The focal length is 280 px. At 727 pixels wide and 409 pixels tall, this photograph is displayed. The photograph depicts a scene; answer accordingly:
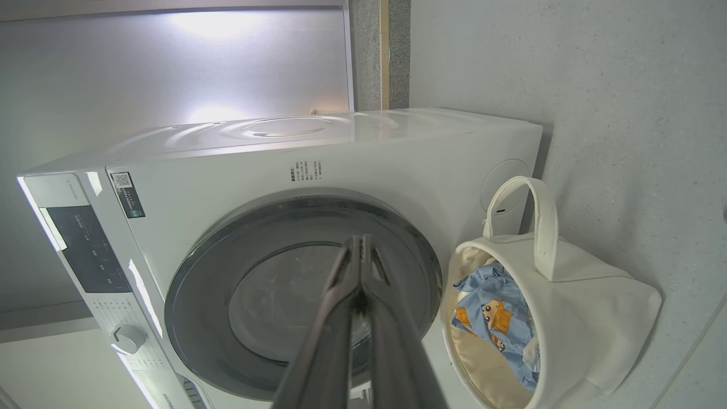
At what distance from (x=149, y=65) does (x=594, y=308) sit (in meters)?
1.471

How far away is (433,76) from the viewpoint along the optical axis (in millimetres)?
917

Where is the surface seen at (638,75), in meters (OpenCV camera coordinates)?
(0.385, -0.177, 0.365)

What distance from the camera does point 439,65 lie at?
0.874 metres

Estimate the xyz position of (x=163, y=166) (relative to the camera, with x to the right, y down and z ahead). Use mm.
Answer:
(-271, -50, 379)

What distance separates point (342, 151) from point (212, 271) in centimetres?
27.4

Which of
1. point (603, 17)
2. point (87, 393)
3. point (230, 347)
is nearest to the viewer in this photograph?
point (603, 17)

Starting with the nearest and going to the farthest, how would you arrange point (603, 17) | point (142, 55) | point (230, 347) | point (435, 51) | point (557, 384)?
point (557, 384), point (603, 17), point (230, 347), point (435, 51), point (142, 55)

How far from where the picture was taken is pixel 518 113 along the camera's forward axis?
58.6cm

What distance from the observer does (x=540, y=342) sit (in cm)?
33.1

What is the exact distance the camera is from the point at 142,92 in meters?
1.067

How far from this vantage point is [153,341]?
0.487m

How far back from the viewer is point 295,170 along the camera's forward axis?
0.422 metres

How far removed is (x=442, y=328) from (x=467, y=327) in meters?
0.096

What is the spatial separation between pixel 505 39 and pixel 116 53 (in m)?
1.305

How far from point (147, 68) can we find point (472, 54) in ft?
3.825

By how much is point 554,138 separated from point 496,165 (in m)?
0.129

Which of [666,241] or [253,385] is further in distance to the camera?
[253,385]

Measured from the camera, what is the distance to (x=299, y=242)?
45.3 centimetres

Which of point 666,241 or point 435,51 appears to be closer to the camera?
point 666,241

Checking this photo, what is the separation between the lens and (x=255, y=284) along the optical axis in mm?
494

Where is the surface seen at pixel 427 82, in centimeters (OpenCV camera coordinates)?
(23.0, -41.6, 96.1)

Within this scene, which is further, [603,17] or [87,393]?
[87,393]
